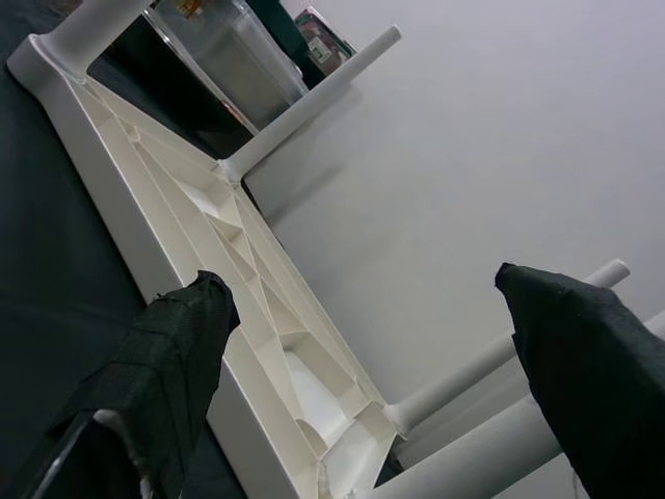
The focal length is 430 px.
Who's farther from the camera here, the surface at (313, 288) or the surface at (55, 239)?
the surface at (313, 288)
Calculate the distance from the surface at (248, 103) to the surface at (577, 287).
79.4 centimetres
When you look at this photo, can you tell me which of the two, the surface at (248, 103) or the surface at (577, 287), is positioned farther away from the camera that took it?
the surface at (248, 103)
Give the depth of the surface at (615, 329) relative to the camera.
6.8 centimetres
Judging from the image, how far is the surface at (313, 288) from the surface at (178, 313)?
68.4 centimetres
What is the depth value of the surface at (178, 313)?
7.7 centimetres
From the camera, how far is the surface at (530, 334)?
9.1 centimetres
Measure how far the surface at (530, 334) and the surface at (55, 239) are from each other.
28.8 centimetres
